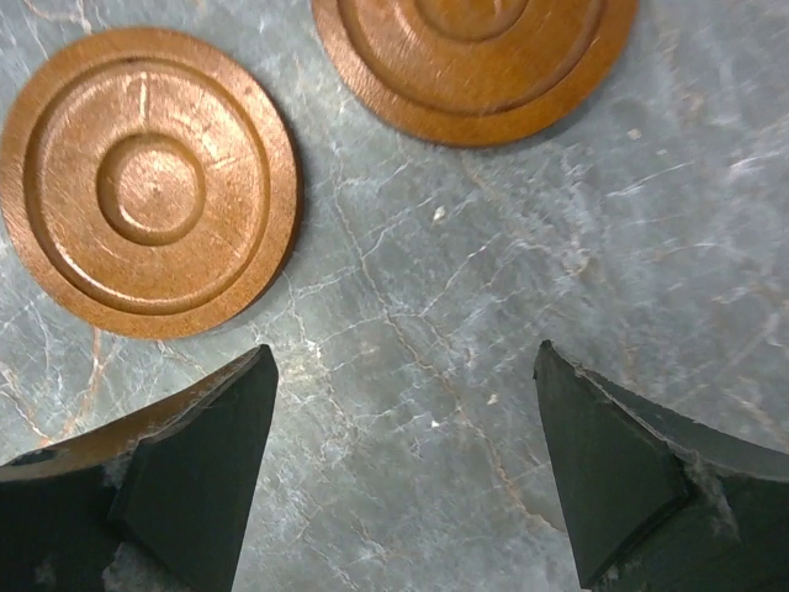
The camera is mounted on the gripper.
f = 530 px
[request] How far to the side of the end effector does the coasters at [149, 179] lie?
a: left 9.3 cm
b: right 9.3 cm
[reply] a
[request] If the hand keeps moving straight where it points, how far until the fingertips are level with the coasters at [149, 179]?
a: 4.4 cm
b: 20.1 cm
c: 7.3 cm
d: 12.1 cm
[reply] c
